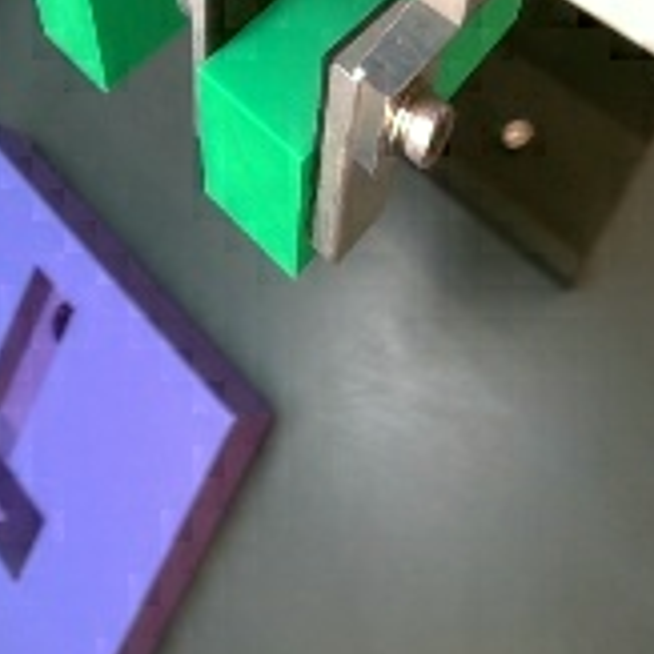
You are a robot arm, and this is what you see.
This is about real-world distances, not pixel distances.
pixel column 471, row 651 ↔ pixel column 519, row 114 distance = 0.188 meters
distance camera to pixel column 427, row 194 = 0.319 meters
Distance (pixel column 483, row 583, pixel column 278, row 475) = 0.106 meters
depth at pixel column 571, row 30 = 0.296 meters
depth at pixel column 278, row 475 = 0.336 meters
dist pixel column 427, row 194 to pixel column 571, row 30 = 0.084 meters
